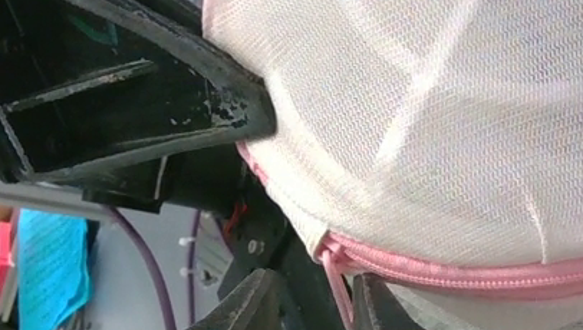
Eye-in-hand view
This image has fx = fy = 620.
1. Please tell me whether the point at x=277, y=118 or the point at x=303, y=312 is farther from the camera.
point at x=303, y=312
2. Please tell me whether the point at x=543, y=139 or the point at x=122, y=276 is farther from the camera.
point at x=122, y=276
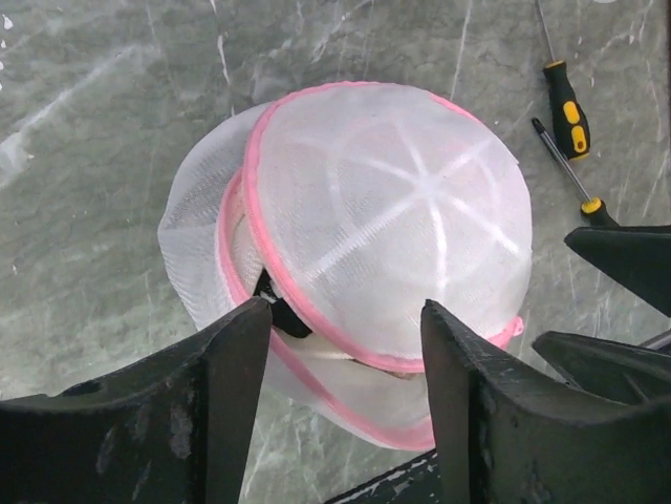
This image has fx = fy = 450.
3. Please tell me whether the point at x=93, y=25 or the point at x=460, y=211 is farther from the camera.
point at x=93, y=25
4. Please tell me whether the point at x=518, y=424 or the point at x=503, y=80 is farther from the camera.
point at x=503, y=80
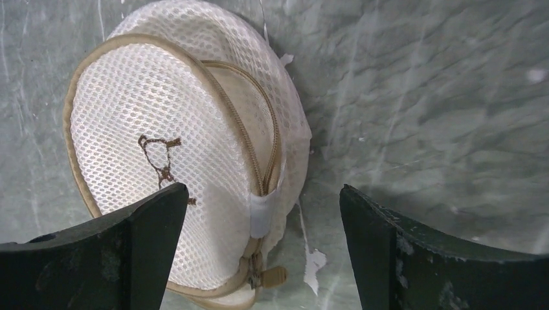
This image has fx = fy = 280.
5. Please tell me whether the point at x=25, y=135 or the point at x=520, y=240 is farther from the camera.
point at x=25, y=135
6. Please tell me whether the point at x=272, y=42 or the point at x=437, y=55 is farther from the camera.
point at x=272, y=42
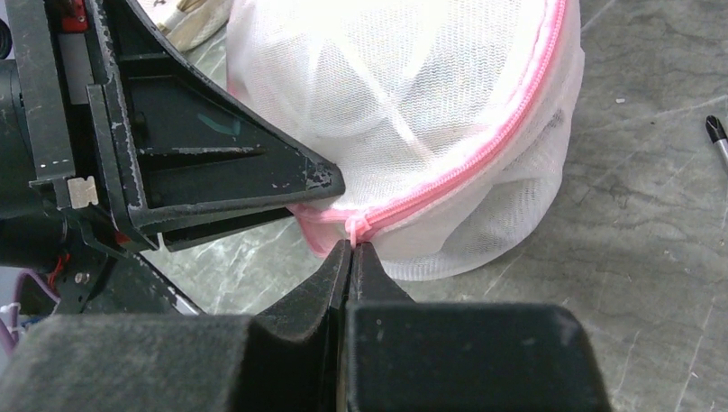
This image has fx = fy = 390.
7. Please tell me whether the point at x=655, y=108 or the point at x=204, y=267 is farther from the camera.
point at x=204, y=267
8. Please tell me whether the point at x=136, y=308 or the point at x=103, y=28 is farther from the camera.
point at x=136, y=308
